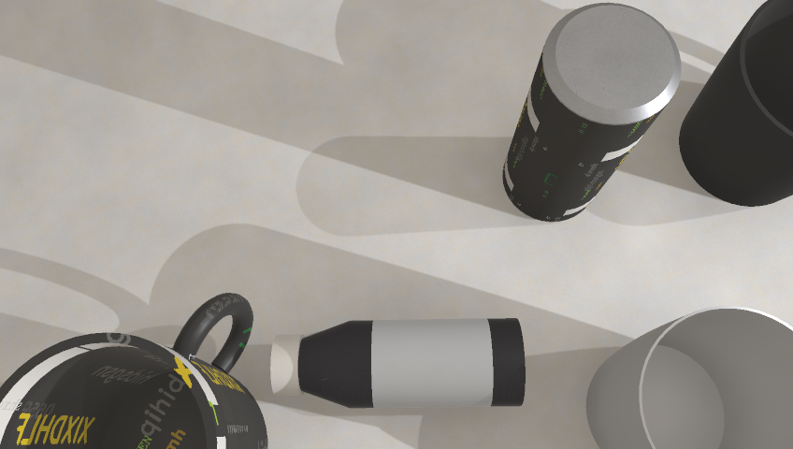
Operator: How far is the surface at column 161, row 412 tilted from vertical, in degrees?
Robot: 90°.
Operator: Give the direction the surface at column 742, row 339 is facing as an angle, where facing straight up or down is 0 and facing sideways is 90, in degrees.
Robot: 89°.
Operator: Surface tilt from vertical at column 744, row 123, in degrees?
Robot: 3°.
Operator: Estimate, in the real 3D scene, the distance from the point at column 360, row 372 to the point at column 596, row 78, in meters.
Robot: 0.167 m.
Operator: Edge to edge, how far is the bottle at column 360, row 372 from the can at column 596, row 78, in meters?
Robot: 0.060 m.
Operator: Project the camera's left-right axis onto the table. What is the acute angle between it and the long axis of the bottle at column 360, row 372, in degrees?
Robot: 1°.
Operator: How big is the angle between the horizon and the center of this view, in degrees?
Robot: 73°.
